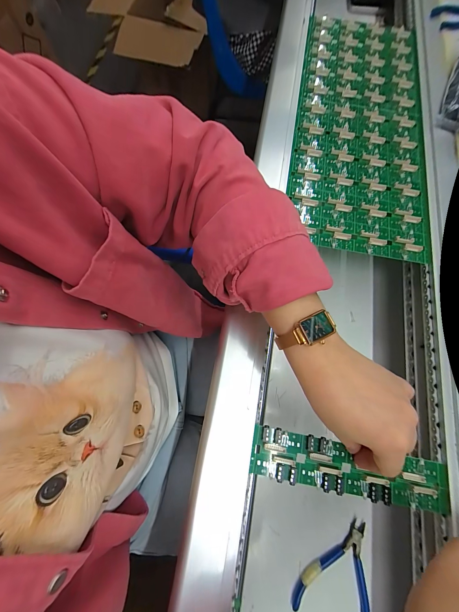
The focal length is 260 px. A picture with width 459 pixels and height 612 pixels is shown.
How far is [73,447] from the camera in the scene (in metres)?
0.189

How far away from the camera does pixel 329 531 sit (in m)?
0.314

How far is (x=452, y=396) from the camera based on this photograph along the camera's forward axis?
259mm

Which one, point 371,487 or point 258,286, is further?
point 371,487

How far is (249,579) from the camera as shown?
30.2 centimetres

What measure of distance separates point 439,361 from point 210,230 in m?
0.277

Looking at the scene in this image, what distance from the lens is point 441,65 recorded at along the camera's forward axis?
400 millimetres

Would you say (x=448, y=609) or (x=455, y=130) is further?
(x=455, y=130)

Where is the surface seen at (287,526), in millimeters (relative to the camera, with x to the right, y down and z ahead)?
(73, 280, 326)

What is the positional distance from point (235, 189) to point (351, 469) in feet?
0.892

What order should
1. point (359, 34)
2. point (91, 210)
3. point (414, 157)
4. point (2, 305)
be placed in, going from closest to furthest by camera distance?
point (2, 305) → point (91, 210) → point (414, 157) → point (359, 34)

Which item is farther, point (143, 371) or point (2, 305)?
point (143, 371)

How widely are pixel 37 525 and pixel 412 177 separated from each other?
1.713 ft

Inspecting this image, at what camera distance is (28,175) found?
5.46 inches

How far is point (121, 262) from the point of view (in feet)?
0.642

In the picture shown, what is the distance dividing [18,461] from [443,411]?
14.27 inches

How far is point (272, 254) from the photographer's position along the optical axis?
7.55 inches

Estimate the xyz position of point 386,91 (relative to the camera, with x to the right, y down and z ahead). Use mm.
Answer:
(244, -334, 399)

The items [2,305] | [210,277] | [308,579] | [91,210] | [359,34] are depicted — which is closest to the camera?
[2,305]

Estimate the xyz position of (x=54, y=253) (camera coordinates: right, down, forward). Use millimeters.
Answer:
(-109, -33, 160)

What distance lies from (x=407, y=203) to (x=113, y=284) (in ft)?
1.206

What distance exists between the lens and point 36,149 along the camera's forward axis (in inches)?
5.38

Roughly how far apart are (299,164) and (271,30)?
654 millimetres
